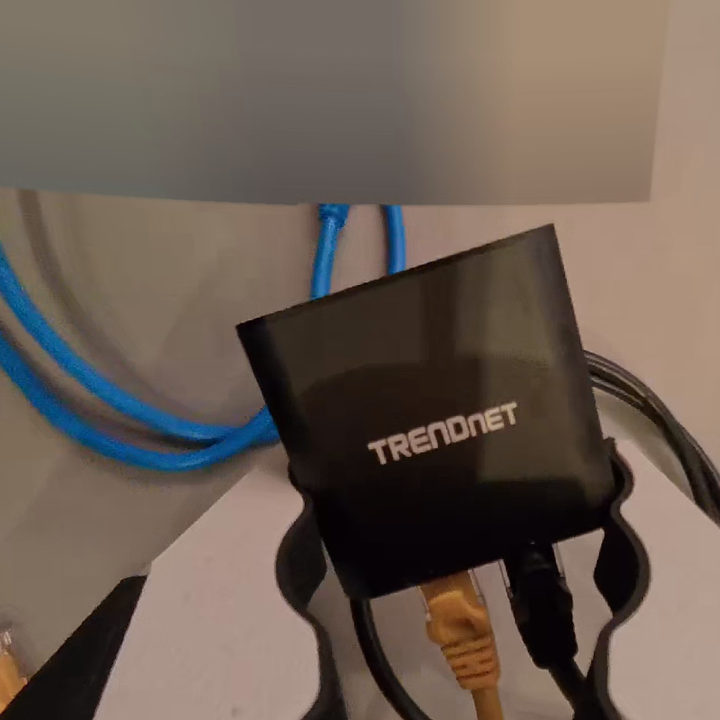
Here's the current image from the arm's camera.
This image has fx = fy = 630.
Report the depth value at the switch at pixel (435, 404). Answer in inches.
Answer: 4.0 inches
Report the depth value at point (563, 316). Answer in inches.
Answer: 3.9 inches
Report the depth value at point (25, 399). Answer in inches.
Answer: 8.9 inches
Report the depth value at point (416, 670). Answer in inches.
Answer: 7.6 inches
